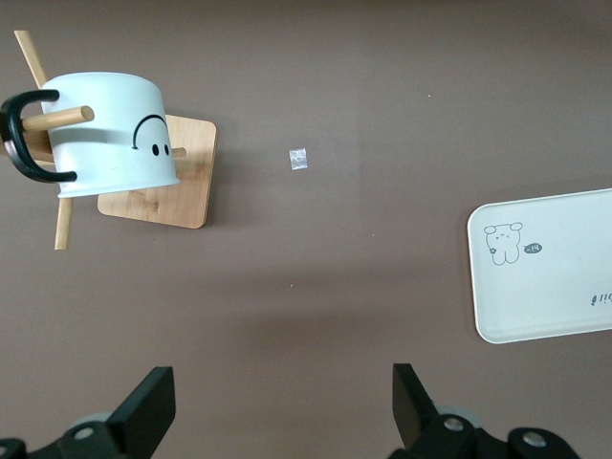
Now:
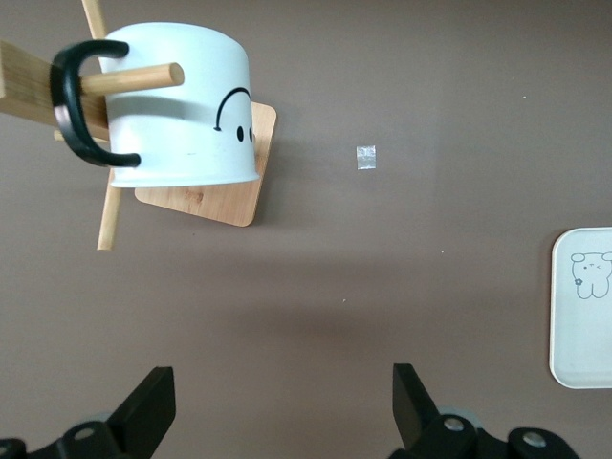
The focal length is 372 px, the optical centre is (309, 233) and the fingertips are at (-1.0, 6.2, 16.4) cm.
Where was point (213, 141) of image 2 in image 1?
[132, 157]
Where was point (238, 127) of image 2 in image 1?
[153, 145]
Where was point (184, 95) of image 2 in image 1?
[104, 125]
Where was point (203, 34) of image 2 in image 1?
[115, 79]
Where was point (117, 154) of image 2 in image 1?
[57, 173]
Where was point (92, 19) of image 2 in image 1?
[34, 69]
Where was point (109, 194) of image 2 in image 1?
[61, 205]
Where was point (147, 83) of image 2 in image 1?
[68, 121]
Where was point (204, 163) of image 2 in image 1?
[126, 174]
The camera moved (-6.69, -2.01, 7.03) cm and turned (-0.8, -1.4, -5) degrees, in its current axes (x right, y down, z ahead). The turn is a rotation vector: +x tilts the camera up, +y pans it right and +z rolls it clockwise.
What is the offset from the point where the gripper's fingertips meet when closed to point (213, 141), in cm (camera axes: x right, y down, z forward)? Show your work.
In image 1: (132, 157)
Lens distortion: small
Without the rotation = (132, 157) rotated by (0.8, 1.4, 5) degrees = (150, 138)
Parallax in x = 150 − 213 = -63 px
Pixels from centre = 150 − 309 = -159 px
Depth = (focal length × move right − pixels from centre × move ahead) ÷ parallax = (372 × (-6.69) − (-159) × 7.03) ÷ (-63) = (-2488.68 − (-1117.77)) ÷ (-63) = -1370.91 ÷ (-63) = 21.8 cm
Right of the camera = (x − centre x) × depth ÷ focal length = (213 − 309) × 21.8 ÷ 372 = -5.6 cm
Down from the camera = (y − centre y) × depth ÷ focal length = (141 − 233) × 21.8 ÷ 372 = -5.4 cm
Offset = (right, down, depth) − fingertips = (-5.6, -5.4, 21.8) − (-1.0, 6.2, 16.4) = (-4.6, -11.6, 5.4) cm
Would closing now pinch that exact spot? no
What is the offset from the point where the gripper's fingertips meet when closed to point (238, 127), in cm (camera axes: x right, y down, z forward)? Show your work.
In image 1: (153, 145)
Lens distortion: small
Without the rotation = (153, 145) rotated by (0.8, 1.4, 5) degrees = (171, 128)
Parallax in x = 171 − 238 = -67 px
Pixels from centre = 171 − 309 = -138 px
Depth = (focal length × move right − pixels from centre × move ahead) ÷ parallax = (372 × (-6.69) − (-138) × 7.03) ÷ (-67) = (-2488.68 − (-970.14)) ÷ (-67) = -1518.54 ÷ (-67) = 22.7 cm
Right of the camera = (x − centre x) × depth ÷ focal length = (238 − 309) × 22.7 ÷ 372 = -4.3 cm
Down from the camera = (y − centre y) × depth ÷ focal length = (127 − 233) × 22.7 ÷ 372 = -6.5 cm
Offset = (right, down, depth) − fingertips = (-4.3, -6.5, 22.7) − (-1.0, 6.2, 16.4) = (-3.3, -12.7, 6.3) cm
Would closing now pinch that exact spot? no
